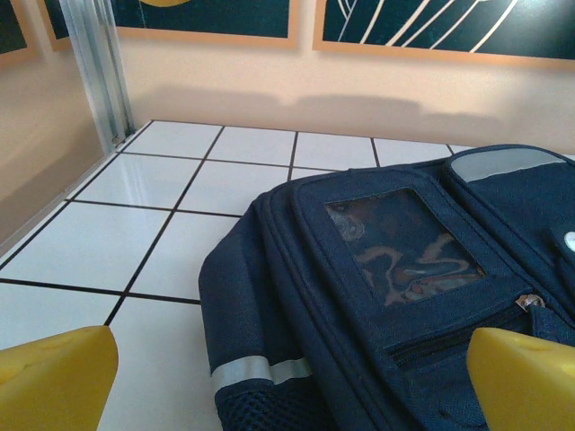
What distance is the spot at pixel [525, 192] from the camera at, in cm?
around 26.4 centimetres
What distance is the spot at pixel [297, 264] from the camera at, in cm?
around 19.5 centimetres
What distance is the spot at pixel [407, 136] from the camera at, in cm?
around 47.4 centimetres
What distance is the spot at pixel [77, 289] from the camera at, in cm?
around 24.6 centimetres
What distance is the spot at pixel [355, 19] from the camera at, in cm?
around 40.7 centimetres
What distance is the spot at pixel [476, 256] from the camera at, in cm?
around 21.7 centimetres
